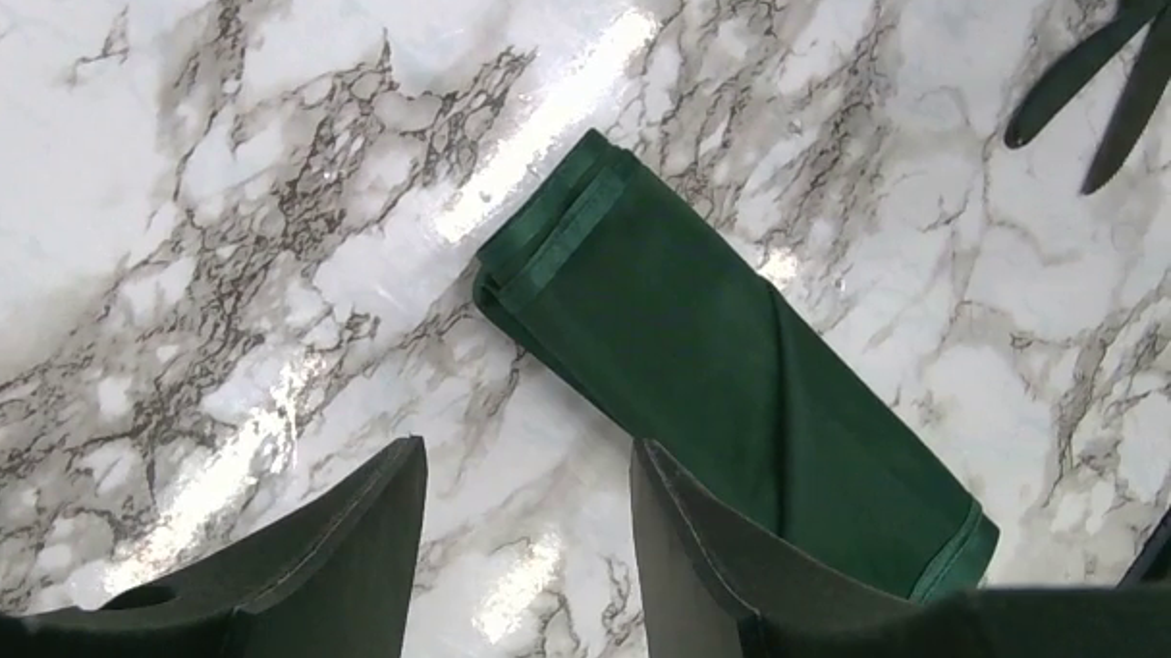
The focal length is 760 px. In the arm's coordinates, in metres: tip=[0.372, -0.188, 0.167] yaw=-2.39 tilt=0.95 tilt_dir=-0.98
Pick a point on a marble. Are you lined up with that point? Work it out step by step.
Marble: pixel (242, 120)
Where the gripper would land if it went straight down: (458, 432)
Offset right in the image ~ -0.080 m
Offset up in the image ~ 0.115 m
Image right, in the arm's axes = (cos(yaw), sin(yaw)) = (cos(-2.39), sin(-2.39)) = (-0.731, -0.683)
Image up, in the arm's axes = (-sin(yaw), cos(yaw)) = (0.683, -0.731)
Move = offset right * image right + offset up * image up = -0.080 * (-0.731, -0.683) + 0.115 * (0.683, -0.731) = (0.137, -0.029) m
New position = tip + move = (0.372, -0.188) + (0.137, -0.029) = (0.509, -0.217) m
Distance to move = sqrt(0.137**2 + (-0.029)**2) = 0.140 m
Lined up (within 0.02 m)? 0.140 >= 0.02, so no
